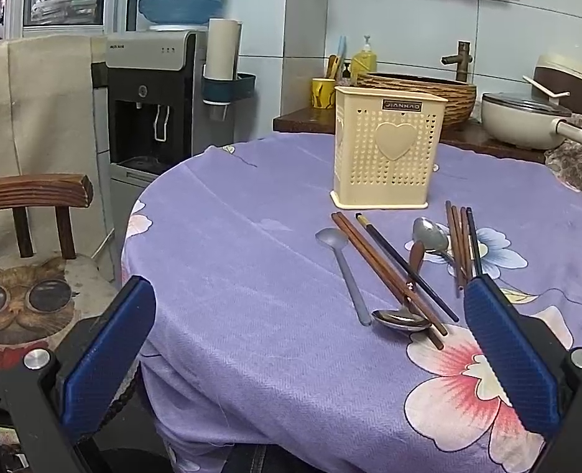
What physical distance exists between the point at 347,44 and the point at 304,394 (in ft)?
4.605

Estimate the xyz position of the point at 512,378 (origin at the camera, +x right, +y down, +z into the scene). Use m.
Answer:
(0.053, 0.038, 0.079)

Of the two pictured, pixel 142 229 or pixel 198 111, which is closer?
pixel 142 229

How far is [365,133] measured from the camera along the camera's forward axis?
456 millimetres

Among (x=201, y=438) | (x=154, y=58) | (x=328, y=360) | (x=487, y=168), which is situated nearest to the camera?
(x=328, y=360)

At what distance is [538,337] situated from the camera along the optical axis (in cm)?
7.6

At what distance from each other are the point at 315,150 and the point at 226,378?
562 millimetres

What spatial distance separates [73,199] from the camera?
496 millimetres

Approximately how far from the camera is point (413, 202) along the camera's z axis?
0.511m

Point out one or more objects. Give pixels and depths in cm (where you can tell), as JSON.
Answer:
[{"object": "water dispenser", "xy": [156, 101]}, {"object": "purple flowered tablecloth", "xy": [245, 299], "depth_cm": 32.2}, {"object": "metal spoon", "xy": [401, 318], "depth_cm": 27.8}, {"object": "wooden chair", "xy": [16, 281], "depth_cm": 44.8}, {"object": "grey spoon", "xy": [344, 271], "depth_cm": 36.7}, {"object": "cream perforated utensil holder", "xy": [390, 156], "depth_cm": 47.4}]

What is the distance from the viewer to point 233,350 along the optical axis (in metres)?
0.267

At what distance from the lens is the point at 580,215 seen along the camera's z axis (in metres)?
0.455

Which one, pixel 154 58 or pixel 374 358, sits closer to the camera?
pixel 374 358

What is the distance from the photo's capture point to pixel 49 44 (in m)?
0.792

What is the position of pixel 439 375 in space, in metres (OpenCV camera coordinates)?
(0.101, 0.101, 0.243)

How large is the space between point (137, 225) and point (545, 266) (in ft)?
1.534

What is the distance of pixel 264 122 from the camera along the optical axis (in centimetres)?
117.9

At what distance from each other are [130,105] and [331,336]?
1.042 m
